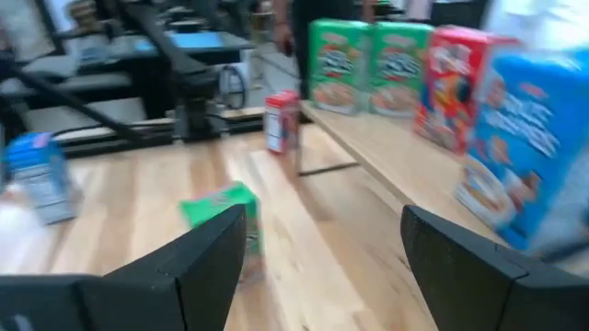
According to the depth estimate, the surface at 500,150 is 21.2 cm from the camera.
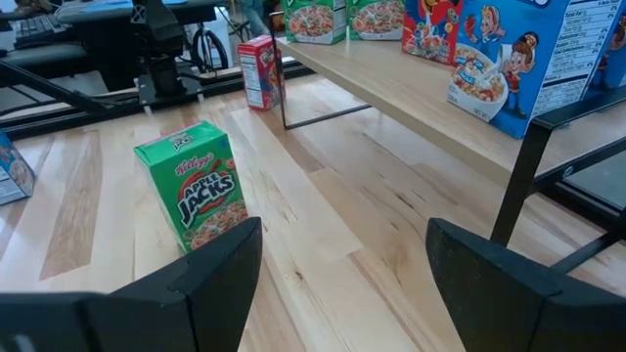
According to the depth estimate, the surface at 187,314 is 5.7 cm from the camera.
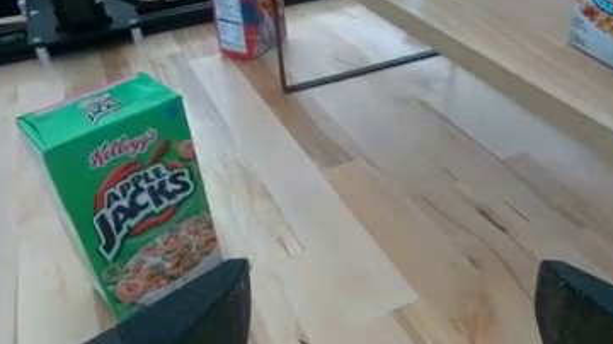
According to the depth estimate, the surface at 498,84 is 23.7 cm from the camera.
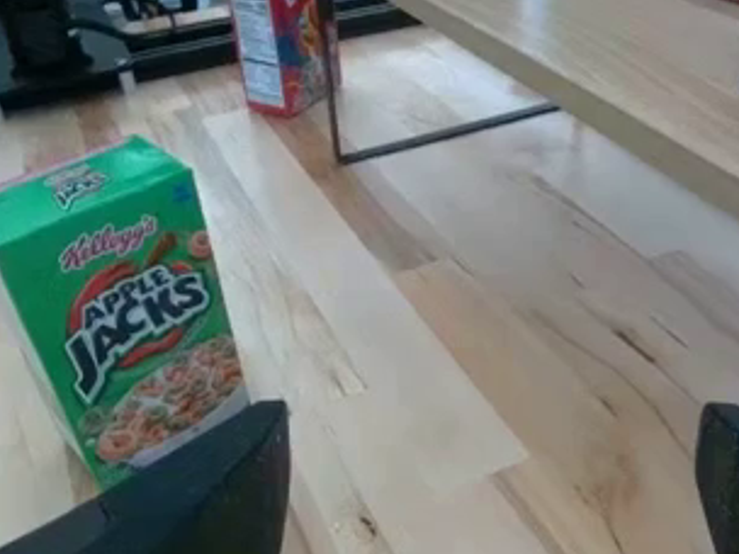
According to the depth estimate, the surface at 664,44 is 28.1 cm from the camera.
